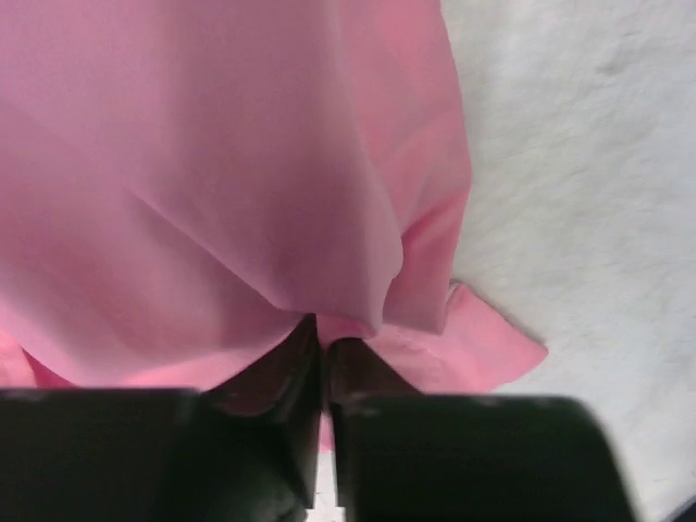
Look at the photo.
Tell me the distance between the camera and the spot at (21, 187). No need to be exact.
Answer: Approx. 117 millimeters.
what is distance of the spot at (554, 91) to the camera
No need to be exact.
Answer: Approx. 109 millimeters.
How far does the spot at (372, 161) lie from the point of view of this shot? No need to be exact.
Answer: Approx. 116 millimeters.
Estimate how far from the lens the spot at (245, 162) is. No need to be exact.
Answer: Approx. 114 millimeters.
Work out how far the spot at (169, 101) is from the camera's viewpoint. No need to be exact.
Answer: Approx. 106 millimeters.
